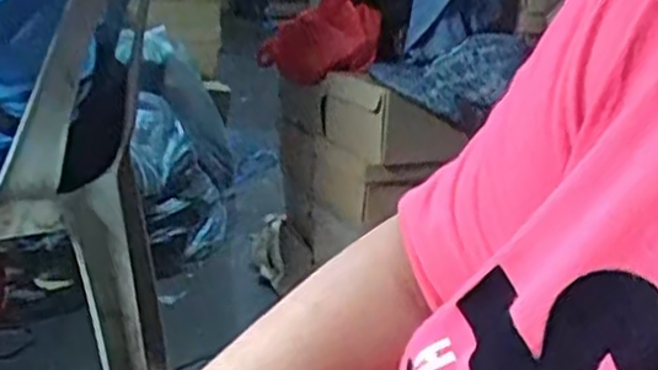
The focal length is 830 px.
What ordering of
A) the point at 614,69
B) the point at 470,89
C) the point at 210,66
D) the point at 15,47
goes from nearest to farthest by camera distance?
the point at 614,69 < the point at 15,47 < the point at 470,89 < the point at 210,66

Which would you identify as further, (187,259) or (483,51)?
(187,259)

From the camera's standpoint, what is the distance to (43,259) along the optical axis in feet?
5.267

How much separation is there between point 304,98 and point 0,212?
51.2 centimetres

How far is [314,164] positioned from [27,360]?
1.826 ft

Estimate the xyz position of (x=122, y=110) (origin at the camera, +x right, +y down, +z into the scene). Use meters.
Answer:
(-0.270, -0.098, 1.097)

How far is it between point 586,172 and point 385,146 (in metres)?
0.889

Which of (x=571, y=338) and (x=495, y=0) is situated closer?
(x=571, y=338)

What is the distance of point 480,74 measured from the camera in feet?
3.546

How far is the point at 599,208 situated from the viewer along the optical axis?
0.689 feet

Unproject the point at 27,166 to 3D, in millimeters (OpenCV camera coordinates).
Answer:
(-327, -20, 916)

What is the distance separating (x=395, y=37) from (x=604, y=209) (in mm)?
1039

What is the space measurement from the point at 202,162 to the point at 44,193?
0.894 meters

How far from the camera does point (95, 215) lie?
1.048 m

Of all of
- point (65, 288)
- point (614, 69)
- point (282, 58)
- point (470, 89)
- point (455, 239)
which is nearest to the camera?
point (614, 69)

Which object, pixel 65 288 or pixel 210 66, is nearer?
pixel 65 288

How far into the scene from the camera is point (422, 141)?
1.128 meters

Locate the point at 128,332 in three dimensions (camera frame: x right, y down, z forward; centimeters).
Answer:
(-26.3, 19.4, 111.1)

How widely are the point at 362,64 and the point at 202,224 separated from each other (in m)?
0.715

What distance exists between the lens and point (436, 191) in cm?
35.6

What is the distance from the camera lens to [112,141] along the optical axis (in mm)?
1073

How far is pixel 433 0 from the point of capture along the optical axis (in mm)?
1214

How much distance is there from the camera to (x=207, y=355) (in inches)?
57.30
